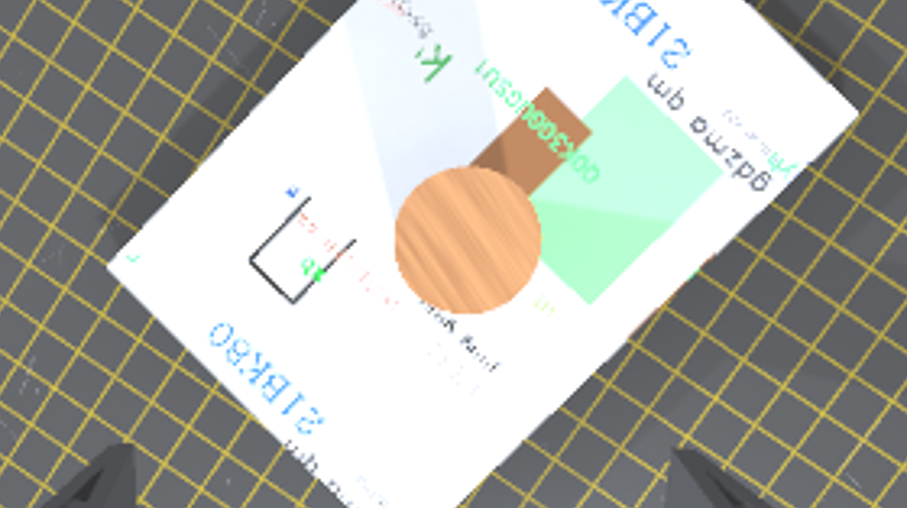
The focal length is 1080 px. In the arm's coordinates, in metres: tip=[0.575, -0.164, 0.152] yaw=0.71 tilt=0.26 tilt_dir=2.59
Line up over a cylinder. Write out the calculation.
Cylinder: pixel (468, 241)
Where the gripper would land: (415, 372)
Gap right in the image ≈ 0.015 m
Gap up in the image ≈ 0.045 m
Image right, in the arm's axes = (cos(yaw), sin(yaw)) = (cos(0.71), sin(0.71)) = (0.758, 0.652)
Image up, in the arm's axes = (-sin(yaw), cos(yaw)) = (-0.652, 0.758)
Move = gap right × image right + gap up × image up = 0.015 × (0.758, 0.652) + 0.045 × (-0.652, 0.758) = (-0.018, 0.044) m
New position = tip + move = (0.575, -0.164) + (-0.018, 0.044) = (0.557, -0.120) m
Distance to move = √((-0.018)² + 0.044²) = 0.048 m
Already lined up (within 0.02 m)? 0.048 ≥ 0.02, so no
